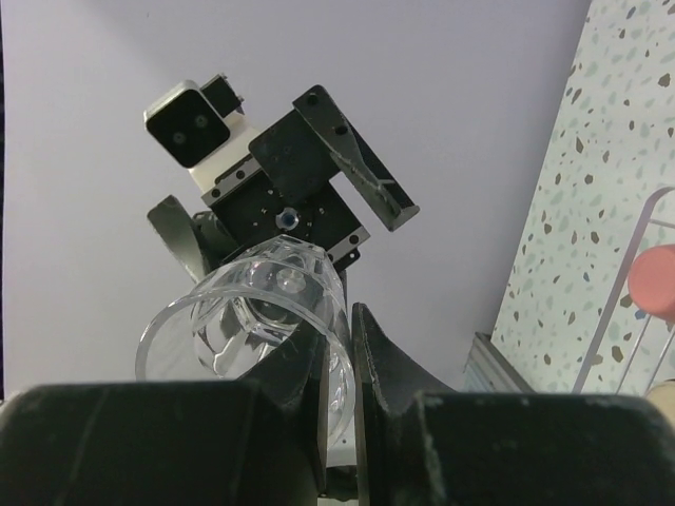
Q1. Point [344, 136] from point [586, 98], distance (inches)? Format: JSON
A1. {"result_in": 22.7}

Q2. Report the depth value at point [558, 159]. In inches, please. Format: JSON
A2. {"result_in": 26.8}

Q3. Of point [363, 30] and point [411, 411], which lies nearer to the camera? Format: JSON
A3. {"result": "point [411, 411]"}

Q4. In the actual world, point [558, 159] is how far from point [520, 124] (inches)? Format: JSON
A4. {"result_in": 4.0}

